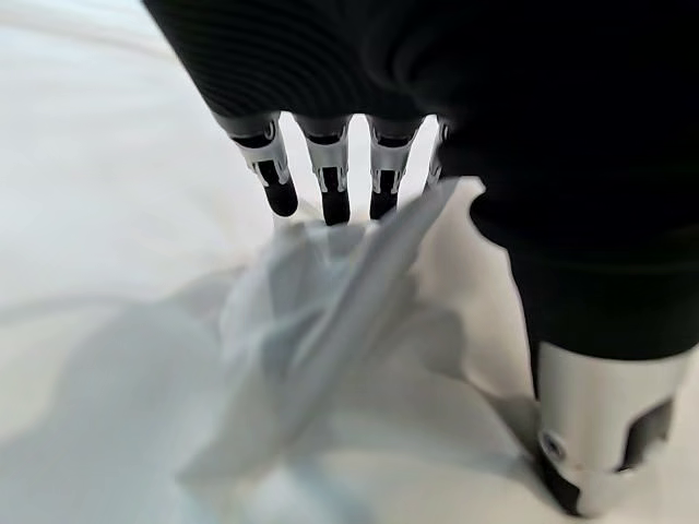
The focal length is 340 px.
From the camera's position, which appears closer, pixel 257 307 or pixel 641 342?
pixel 641 342

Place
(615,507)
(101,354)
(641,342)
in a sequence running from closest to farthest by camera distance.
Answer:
(641,342), (615,507), (101,354)

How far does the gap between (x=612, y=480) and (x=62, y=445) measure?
0.251m

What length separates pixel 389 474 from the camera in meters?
0.158

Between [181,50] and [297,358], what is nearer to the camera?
[181,50]

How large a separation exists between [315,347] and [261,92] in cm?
11.9

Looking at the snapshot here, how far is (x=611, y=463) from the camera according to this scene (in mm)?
106

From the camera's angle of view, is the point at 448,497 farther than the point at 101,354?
No

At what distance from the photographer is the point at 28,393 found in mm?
185

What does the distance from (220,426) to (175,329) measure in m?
0.078

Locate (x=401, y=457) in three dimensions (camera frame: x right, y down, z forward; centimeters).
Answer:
(2.1, 8.3, 16.2)

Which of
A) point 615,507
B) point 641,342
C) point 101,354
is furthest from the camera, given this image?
point 101,354

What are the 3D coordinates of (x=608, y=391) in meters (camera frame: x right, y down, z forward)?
(0.059, 0.026, 0.080)

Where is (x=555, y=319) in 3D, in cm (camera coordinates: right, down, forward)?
(4.4, 0.8, 7.7)

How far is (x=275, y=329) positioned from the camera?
18.0 cm

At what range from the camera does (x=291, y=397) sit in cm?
16.8

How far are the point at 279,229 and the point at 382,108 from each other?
0.114 metres

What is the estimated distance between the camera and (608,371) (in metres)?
0.077

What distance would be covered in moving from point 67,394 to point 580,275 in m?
0.244

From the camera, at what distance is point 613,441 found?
0.324 ft

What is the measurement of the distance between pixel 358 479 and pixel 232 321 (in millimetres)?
109

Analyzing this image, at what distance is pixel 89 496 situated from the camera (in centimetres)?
16.8

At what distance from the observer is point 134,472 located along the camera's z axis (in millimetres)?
174
